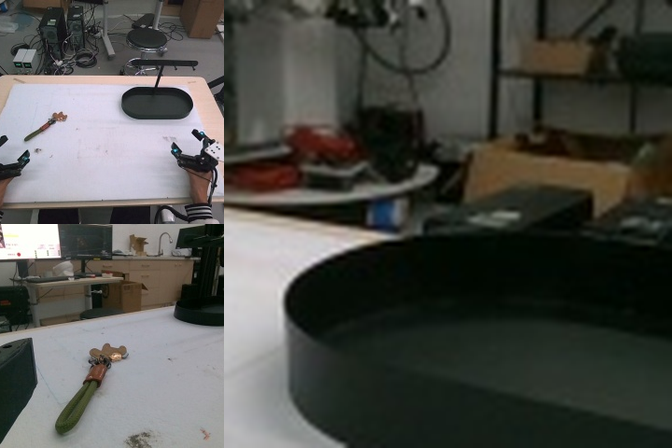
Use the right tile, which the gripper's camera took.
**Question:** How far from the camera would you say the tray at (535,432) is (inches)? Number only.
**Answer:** 10.1

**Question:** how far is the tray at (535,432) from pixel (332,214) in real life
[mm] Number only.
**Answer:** 3022

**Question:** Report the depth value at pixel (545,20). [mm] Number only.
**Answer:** 3534

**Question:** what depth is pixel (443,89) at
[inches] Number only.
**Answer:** 145.7

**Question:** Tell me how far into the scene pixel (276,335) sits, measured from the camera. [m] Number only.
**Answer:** 0.384

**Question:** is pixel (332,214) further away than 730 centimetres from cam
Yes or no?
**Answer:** No

